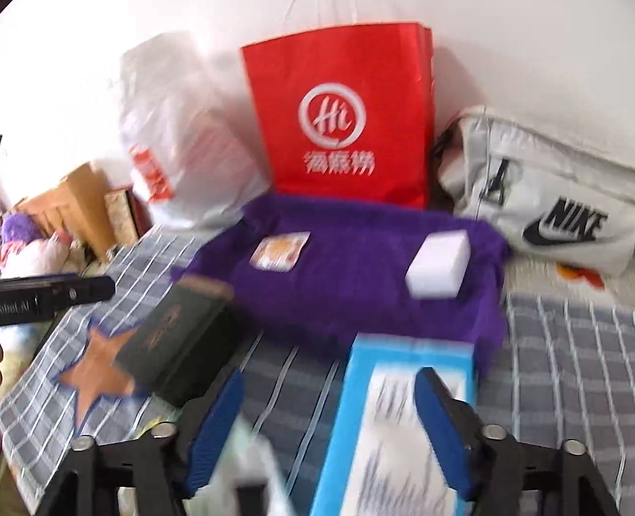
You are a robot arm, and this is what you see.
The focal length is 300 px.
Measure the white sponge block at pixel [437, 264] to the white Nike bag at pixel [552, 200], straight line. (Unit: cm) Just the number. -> 17.6
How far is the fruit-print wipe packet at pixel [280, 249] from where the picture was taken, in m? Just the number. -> 0.389
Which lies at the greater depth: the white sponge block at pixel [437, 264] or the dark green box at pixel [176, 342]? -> white sponge block
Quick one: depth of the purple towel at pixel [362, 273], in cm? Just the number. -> 33.8
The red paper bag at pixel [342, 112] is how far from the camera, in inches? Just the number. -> 13.2
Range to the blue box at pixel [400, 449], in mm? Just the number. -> 142
